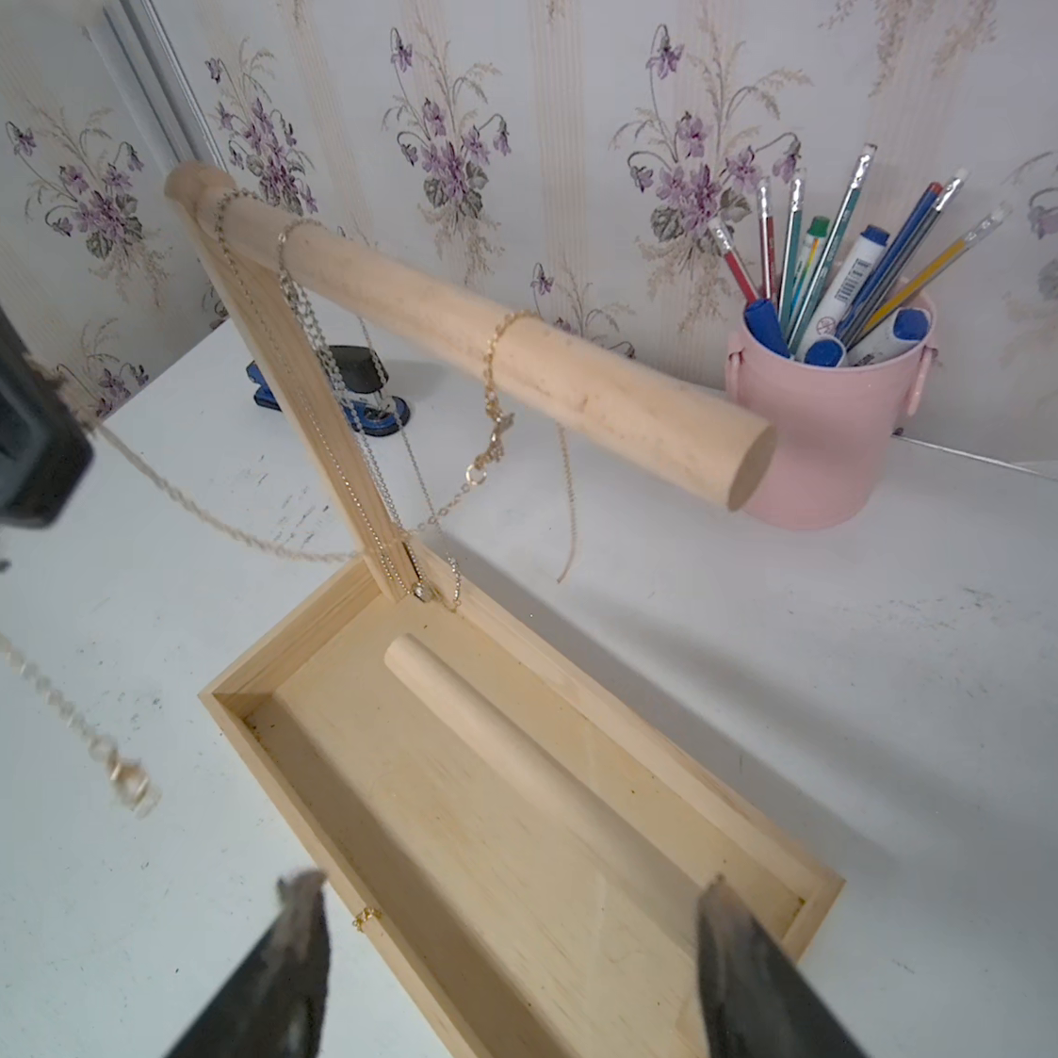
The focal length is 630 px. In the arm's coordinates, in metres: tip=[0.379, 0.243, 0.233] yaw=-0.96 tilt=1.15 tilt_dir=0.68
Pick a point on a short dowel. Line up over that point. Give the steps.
Short dowel: pixel (472, 710)
Going straight down, the gripper lands at: (592, 1043)
Offset right in the picture: about -0.024 m
Offset up in the picture: about 0.073 m
Picture right, in the arm's axes = (cos(yaw), sin(yaw)) = (cos(-0.96), sin(-0.96)) = (0.574, -0.819)
Picture up, in the arm's axes = (-sin(yaw), cos(yaw)) = (0.819, 0.574)
Move = offset right * picture right + offset up * picture up = -0.024 * (0.574, -0.819) + 0.073 * (0.819, 0.574) = (0.046, 0.062) m
Goal = tip + move = (0.379, 0.243) + (0.046, 0.062) = (0.425, 0.305) m
Length of the move = sqrt(0.046^2 + 0.062^2) = 0.077 m
Lined up to begin with (within 0.02 m)? 0.077 >= 0.02, so no
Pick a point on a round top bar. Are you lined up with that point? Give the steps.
Round top bar: pixel (472, 336)
Going straight down, the gripper lands at: (592, 1043)
Offset right in the picture: about -0.005 m
Offset up in the picture: about 0.116 m
Picture right, in the arm's axes = (cos(yaw), sin(yaw)) = (cos(-0.96), sin(-0.96)) = (0.574, -0.819)
Picture up, in the arm's axes = (-sin(yaw), cos(yaw)) = (0.819, 0.574)
Move = offset right * picture right + offset up * picture up = -0.005 * (0.574, -0.819) + 0.116 * (0.819, 0.574) = (0.092, 0.071) m
Goal = tip + move = (0.379, 0.243) + (0.092, 0.071) = (0.471, 0.314) m
Length of the move = sqrt(0.092^2 + 0.071^2) = 0.116 m
Lined up (within 0.02 m)? 0.116 >= 0.02, so no
